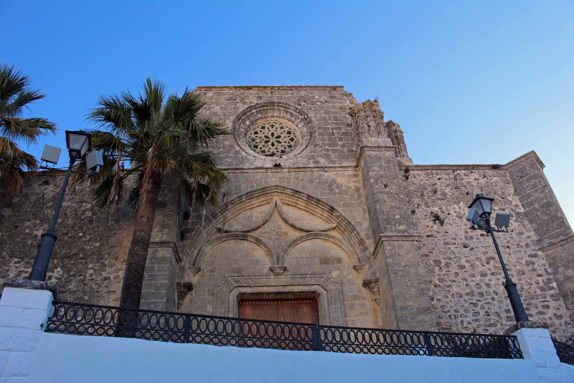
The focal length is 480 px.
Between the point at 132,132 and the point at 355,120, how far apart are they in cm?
561

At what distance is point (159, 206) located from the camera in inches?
383

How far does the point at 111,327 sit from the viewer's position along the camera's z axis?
567 cm

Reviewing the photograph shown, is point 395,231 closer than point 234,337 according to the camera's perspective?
No

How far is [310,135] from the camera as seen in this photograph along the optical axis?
489 inches

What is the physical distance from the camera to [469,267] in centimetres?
1020

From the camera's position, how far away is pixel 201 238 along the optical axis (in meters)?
10.2

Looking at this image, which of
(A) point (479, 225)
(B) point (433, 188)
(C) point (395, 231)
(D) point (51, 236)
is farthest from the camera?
(B) point (433, 188)

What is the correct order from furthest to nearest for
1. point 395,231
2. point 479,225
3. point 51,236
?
point 395,231 → point 479,225 → point 51,236

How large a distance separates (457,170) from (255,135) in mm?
5165

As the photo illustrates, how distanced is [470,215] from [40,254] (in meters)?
6.24

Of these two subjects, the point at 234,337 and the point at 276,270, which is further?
the point at 276,270

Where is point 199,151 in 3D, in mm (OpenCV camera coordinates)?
(-2115, -973, 11570)

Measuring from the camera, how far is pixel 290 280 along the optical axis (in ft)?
32.0

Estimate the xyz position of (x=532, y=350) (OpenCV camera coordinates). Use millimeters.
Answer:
(3405, 2200, 6621)

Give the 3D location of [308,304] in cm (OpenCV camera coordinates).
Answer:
(44, 231, 979)

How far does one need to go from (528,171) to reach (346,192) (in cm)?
449

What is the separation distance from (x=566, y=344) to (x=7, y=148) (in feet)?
33.5

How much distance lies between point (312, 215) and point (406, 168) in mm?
2684

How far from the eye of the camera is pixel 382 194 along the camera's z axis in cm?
1012

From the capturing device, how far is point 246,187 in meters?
11.1

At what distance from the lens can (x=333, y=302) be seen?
373 inches
